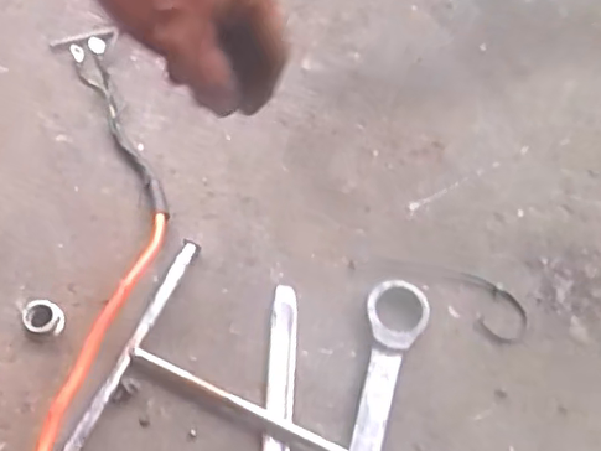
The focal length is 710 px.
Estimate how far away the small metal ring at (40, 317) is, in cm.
46.7
